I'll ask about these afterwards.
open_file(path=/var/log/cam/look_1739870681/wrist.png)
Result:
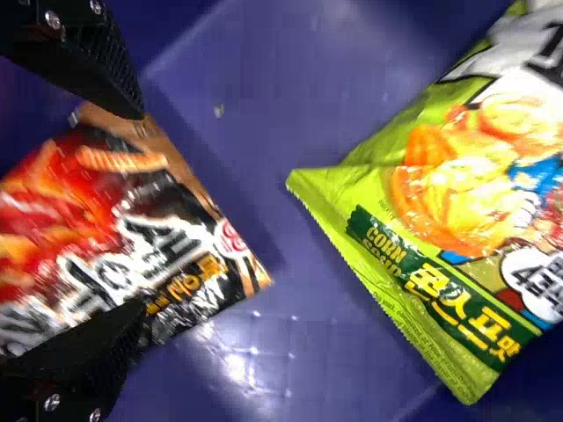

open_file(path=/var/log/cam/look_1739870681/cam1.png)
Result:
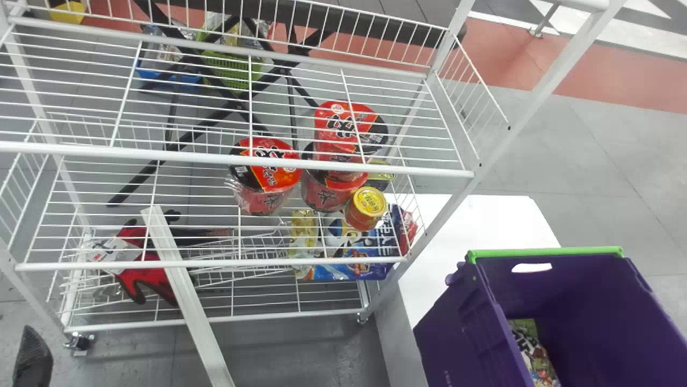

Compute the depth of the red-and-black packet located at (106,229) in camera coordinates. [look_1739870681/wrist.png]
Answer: Close to 20.4 cm.
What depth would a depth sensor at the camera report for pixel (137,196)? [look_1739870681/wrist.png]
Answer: About 20.9 cm.
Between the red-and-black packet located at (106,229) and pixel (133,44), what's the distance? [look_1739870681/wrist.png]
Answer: approx 12.5 cm
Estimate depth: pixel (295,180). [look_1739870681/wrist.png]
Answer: 23.4 cm, roughly.
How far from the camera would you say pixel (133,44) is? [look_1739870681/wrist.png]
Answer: Its depth is about 22.9 cm.
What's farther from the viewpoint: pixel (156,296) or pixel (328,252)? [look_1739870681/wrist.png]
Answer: Pixel (328,252) is further.
